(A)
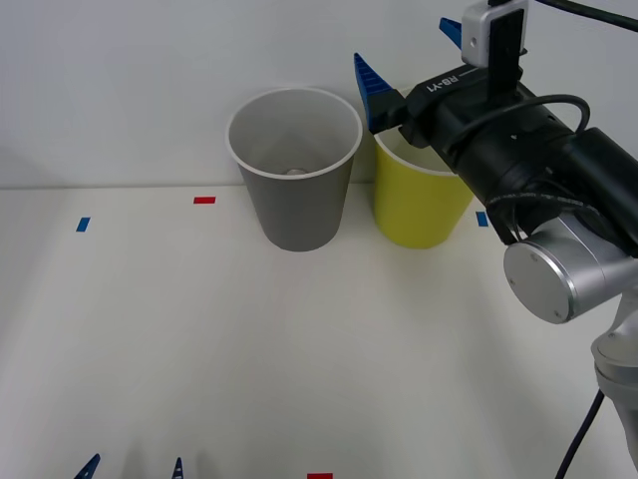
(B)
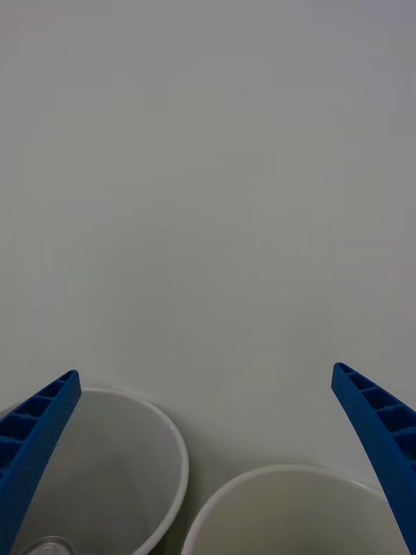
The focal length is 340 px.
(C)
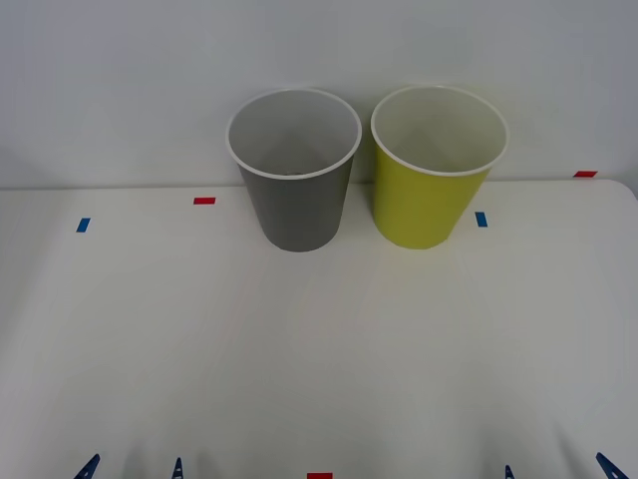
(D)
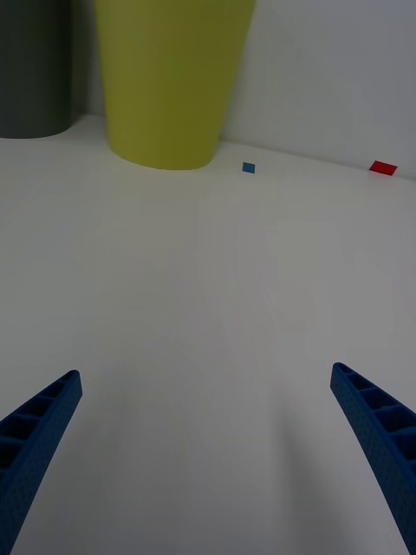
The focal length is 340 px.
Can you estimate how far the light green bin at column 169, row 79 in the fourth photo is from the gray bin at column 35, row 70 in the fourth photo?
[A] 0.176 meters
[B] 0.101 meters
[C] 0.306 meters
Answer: A
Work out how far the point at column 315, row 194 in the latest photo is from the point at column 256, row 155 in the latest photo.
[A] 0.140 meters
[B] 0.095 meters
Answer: A
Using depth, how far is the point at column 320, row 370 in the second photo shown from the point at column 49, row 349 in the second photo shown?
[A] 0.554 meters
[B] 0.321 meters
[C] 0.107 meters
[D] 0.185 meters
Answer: B
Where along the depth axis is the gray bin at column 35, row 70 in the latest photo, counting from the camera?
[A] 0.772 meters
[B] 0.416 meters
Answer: B
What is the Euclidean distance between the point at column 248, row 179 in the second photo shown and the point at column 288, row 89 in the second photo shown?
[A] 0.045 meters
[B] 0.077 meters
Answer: B
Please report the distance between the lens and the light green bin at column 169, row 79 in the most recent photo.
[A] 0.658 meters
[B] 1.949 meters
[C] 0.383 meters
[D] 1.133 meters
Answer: C
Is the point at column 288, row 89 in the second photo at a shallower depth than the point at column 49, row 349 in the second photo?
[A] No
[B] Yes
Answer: B
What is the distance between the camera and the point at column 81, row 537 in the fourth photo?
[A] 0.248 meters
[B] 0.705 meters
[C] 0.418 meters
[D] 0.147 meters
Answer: D
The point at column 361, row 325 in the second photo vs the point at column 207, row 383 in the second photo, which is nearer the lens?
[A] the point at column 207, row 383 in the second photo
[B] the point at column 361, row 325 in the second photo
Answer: B
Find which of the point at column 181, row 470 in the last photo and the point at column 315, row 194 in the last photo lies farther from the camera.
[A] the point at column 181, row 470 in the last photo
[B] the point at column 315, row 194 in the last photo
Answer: B
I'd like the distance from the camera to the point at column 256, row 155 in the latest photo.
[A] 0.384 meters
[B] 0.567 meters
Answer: B
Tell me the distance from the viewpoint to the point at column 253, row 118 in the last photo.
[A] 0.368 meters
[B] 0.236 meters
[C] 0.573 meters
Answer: C
